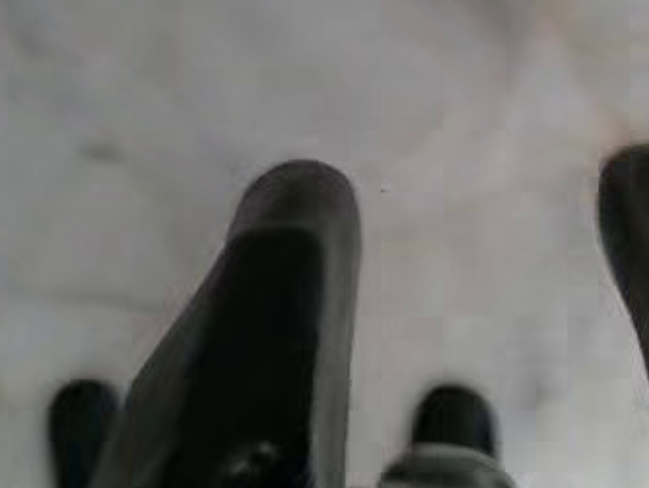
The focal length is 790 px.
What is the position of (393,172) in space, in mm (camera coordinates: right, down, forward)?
(62, -63, 685)

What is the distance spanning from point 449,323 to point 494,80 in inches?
8.53

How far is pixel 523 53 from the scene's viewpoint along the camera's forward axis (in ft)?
2.22

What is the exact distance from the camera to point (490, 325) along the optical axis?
2.188ft

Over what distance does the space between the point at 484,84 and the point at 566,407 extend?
28.4cm

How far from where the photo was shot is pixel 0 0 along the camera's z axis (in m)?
0.83

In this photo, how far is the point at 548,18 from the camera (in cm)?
67.6

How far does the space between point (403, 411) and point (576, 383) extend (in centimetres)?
14.7

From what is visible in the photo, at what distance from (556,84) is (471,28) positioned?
0.304 feet

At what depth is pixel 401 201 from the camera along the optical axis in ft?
2.24

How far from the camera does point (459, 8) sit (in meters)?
0.69

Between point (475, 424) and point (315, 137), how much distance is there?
0.28 m

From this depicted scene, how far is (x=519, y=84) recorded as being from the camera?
2.211ft

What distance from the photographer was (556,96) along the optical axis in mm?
669

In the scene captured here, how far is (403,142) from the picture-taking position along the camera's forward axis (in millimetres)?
686

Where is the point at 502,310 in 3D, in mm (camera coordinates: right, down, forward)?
(153, 56, 666)

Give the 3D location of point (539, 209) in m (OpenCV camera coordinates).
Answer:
(0.187, -0.029, 0.666)

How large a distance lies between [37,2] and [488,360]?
583mm
